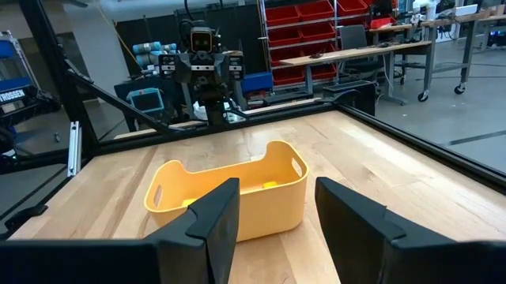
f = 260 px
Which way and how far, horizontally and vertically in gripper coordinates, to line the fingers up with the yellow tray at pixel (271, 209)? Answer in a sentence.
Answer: The sideways and vertical offset from the gripper's axis to the yellow tray at pixel (271, 209) is 0.01 m right and 0.12 m down.
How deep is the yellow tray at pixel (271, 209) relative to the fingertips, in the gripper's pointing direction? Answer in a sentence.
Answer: The forward distance from the fingertips along the approach axis to the yellow tray at pixel (271, 209) is 0.16 m.
